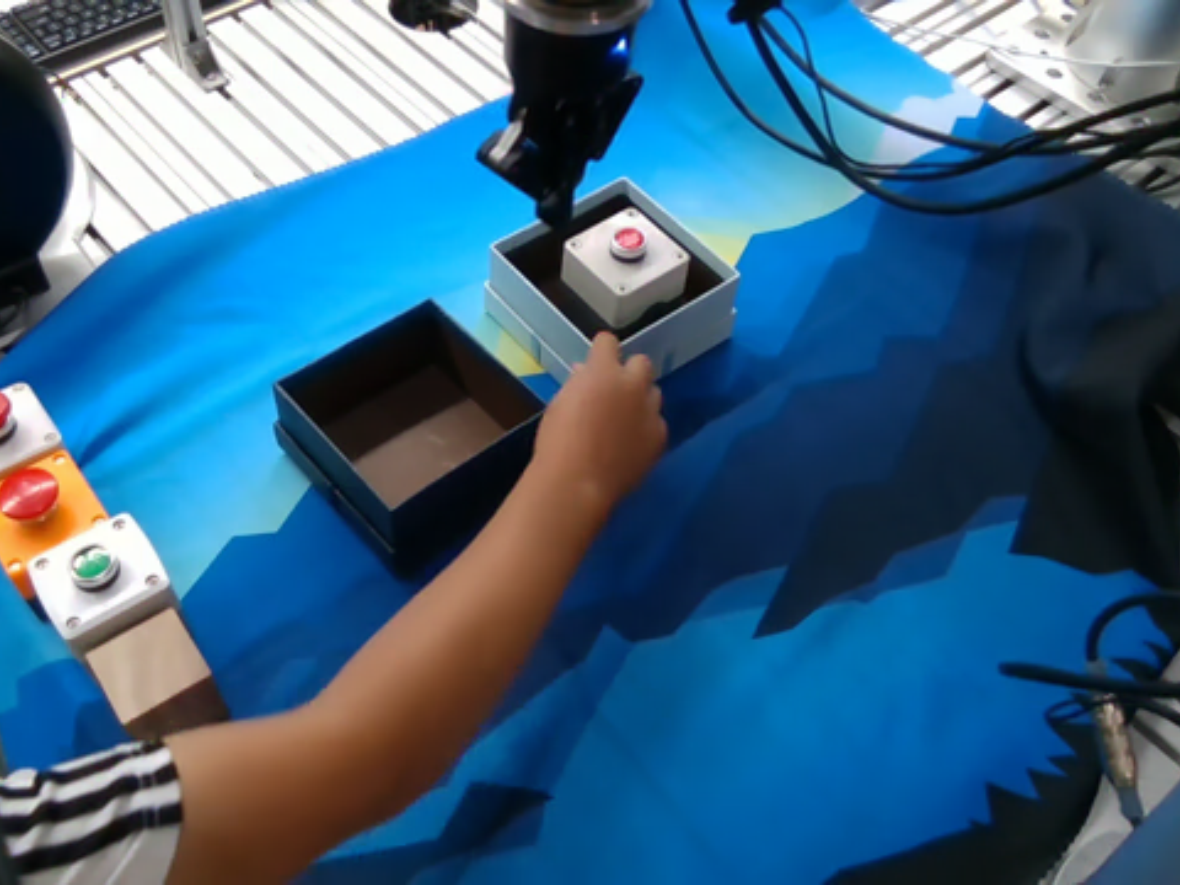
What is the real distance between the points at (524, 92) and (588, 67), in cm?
4.2
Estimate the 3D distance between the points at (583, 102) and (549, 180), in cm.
5.7
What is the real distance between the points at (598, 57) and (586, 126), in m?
0.074
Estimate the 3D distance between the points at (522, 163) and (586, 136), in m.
0.052
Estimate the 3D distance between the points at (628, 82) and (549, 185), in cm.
8.0
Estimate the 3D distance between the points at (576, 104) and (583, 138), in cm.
2.7
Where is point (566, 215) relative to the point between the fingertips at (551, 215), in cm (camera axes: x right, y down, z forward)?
1.0, 0.2, -0.9
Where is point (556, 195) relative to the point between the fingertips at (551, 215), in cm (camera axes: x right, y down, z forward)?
0.2, -0.7, -2.9
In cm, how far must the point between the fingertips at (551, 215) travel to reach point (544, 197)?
3.1
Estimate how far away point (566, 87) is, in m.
0.634
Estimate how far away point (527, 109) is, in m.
0.652
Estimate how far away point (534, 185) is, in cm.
69.8
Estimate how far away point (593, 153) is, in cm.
72.8
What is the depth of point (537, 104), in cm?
65.0
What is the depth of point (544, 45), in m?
0.616
